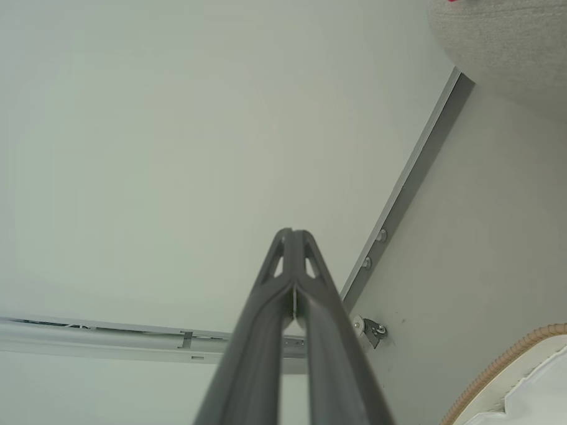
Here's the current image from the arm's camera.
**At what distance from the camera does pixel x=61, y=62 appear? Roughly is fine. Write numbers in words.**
five hundred millimetres

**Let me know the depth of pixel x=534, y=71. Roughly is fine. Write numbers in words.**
two hundred twenty-six millimetres

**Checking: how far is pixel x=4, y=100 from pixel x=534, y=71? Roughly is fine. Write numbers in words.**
seven hundred forty-four millimetres

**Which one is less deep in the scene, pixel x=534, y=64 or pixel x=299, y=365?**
pixel x=534, y=64

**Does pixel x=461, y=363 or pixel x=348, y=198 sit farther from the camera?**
pixel x=348, y=198

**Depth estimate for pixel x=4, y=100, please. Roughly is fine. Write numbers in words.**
five hundred ten millimetres

